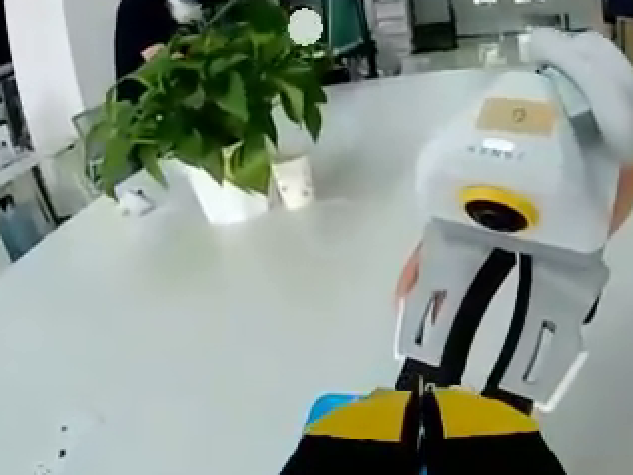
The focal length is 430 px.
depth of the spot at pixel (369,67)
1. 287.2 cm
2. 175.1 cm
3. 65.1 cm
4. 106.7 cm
2
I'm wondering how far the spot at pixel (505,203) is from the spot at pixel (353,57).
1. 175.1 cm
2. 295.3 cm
1
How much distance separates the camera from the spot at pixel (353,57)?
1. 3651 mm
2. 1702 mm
2
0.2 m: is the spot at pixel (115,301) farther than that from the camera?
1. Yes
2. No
1
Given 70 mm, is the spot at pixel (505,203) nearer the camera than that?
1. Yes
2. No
2
